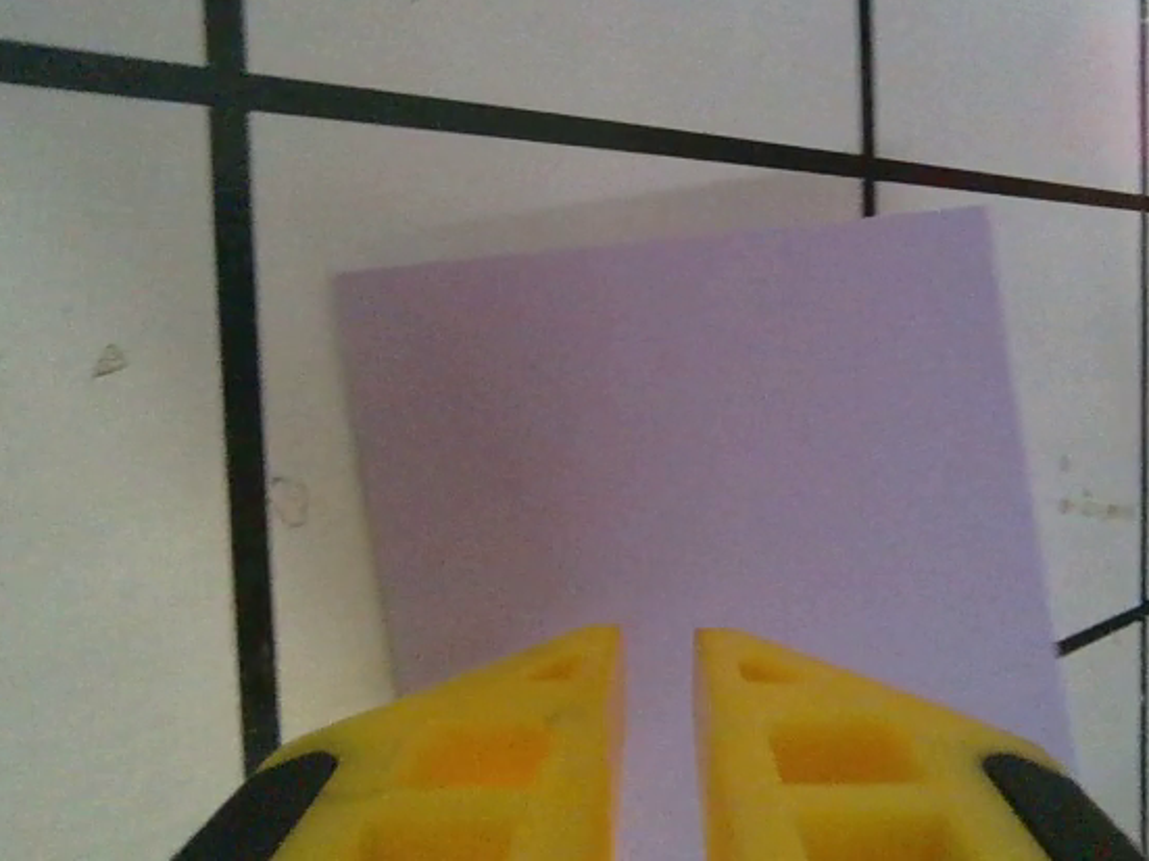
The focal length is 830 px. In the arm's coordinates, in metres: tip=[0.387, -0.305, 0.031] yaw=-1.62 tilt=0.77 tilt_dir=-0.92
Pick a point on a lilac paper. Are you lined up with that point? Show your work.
Lilac paper: at (753, 432)
Going straight down, the gripper lands at: (564, 621)
Gap right in the image ~ 0.033 m
Gap up in the image ~ 0.024 m
Image right, in the arm's axes = (cos(yaw), sin(yaw)) = (cos(-1.62), sin(-1.62)) = (-0.049, -0.999)
Image up, in the arm's axes = (-sin(yaw), cos(yaw)) = (0.999, -0.049)
Move = gap right * image right + gap up * image up = 0.033 * (-0.049, -0.999) + 0.024 * (0.999, -0.049) = (0.022, -0.034) m
Target = tip + move = (0.387, -0.305) + (0.022, -0.034) = (0.409, -0.339) m
Length of the move = sqrt(0.022**2 + (-0.034)**2) = 0.040 m
Lined up (within 0.02 m)? 0.040 >= 0.02, so no
